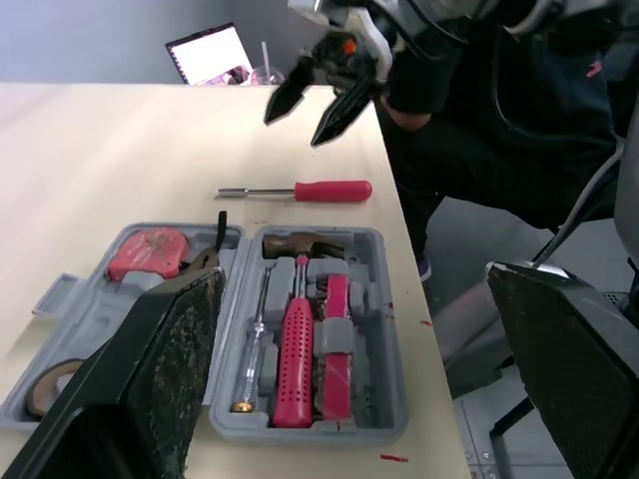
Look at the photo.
Q1. please estimate depth for pixel (14, 322)
(A) 16 cm (B) 9 cm (C) 29 cm
A1. C

Q2. please estimate depth for pixel (398, 340)
(A) 52 cm (B) 27 cm
A2. B

Q3. please estimate depth for pixel (326, 463)
(A) 47 cm (B) 22 cm
A3. B

